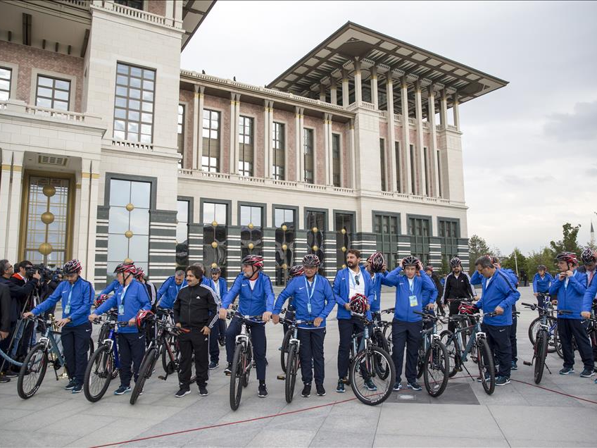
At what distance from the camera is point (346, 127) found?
42.7 m

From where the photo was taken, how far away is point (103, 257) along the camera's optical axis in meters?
23.8

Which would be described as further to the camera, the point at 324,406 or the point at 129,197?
the point at 129,197

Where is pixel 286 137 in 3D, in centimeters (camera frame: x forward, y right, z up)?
(3950, -114, 814)

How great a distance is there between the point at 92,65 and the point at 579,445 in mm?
26651

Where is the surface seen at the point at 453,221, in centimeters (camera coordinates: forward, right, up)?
(4712, 1746, 29)

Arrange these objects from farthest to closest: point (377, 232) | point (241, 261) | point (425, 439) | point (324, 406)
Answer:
1. point (377, 232)
2. point (241, 261)
3. point (324, 406)
4. point (425, 439)

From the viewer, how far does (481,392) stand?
6789 mm

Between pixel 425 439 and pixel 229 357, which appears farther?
pixel 229 357

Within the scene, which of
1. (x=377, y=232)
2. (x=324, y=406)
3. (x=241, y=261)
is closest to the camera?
(x=324, y=406)

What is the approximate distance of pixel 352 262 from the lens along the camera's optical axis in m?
7.24

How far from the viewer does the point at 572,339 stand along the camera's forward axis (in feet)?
26.7

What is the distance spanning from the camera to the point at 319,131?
41.6 meters

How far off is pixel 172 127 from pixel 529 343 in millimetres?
21805

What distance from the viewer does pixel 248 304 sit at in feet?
23.3

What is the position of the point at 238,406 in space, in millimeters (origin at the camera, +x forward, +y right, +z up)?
(6168, -874, -2649)

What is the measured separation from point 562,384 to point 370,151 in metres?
35.9

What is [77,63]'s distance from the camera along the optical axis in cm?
2579

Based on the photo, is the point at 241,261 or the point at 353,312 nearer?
the point at 353,312

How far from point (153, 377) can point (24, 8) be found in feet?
71.7

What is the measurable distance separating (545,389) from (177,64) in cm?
2590

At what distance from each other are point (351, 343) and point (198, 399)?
8.60 feet

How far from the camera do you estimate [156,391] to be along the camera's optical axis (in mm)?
7219
